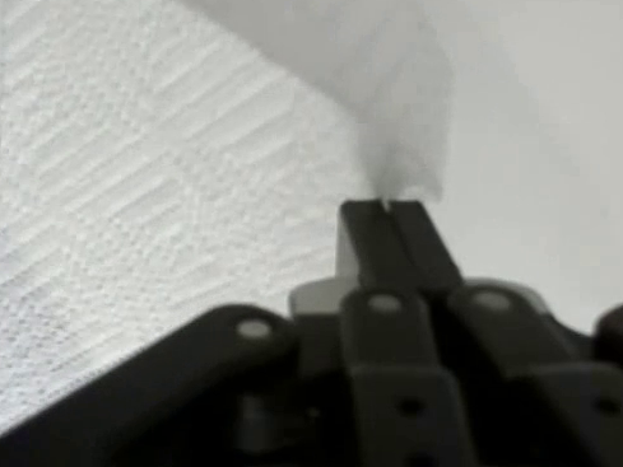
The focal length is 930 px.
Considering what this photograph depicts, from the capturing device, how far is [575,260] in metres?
0.235

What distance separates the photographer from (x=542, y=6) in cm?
20.9

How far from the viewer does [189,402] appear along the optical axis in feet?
0.348

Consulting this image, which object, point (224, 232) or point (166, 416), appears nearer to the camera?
point (166, 416)

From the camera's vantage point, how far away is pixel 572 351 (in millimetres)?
122

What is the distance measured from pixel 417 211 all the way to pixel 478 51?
0.219 ft

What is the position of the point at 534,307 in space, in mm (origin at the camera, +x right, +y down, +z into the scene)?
(30, 10, 133)

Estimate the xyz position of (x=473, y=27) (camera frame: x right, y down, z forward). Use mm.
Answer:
(36, -47, 214)

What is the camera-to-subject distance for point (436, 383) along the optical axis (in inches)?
4.14

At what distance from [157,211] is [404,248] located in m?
0.062

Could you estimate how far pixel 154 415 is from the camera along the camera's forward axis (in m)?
0.103

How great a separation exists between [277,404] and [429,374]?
0.024 meters

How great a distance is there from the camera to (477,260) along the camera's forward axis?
24.0 cm

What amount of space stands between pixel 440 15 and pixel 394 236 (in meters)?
0.080

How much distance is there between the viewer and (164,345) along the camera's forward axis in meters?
0.117

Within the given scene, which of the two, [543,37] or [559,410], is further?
[543,37]

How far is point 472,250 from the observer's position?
23.9 centimetres

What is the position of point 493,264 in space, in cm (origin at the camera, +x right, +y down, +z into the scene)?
(4.5, 0.7, 24.0)

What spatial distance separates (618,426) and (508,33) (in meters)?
0.131

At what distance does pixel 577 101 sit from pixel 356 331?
11.6 cm
